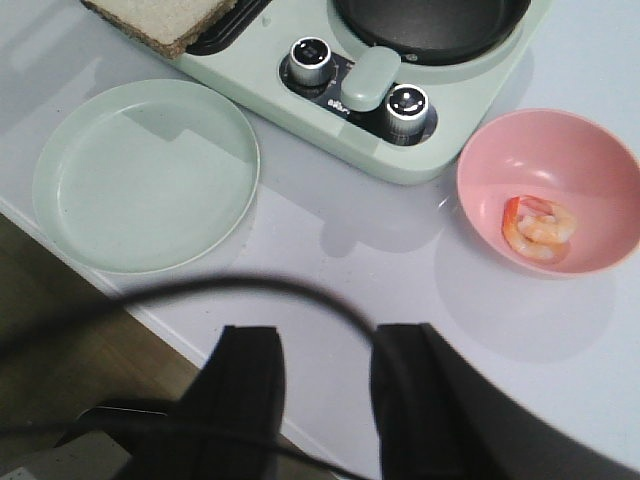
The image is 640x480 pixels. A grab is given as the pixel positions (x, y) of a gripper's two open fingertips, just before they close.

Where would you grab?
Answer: [[338, 85], [402, 108]]

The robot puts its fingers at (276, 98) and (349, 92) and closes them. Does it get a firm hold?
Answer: No

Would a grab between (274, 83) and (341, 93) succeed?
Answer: No

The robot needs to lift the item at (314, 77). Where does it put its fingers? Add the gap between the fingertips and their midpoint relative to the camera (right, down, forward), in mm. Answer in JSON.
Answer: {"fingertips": [[276, 70], [347, 67]], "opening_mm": 56, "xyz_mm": [-4, -126, 390]}

